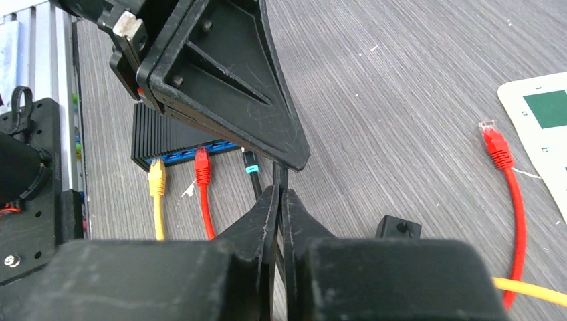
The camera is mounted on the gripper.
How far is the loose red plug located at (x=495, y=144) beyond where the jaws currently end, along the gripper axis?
3.2 inches
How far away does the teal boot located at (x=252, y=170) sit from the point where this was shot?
10.0 inches
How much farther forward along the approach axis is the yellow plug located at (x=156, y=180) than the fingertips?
2.7 inches
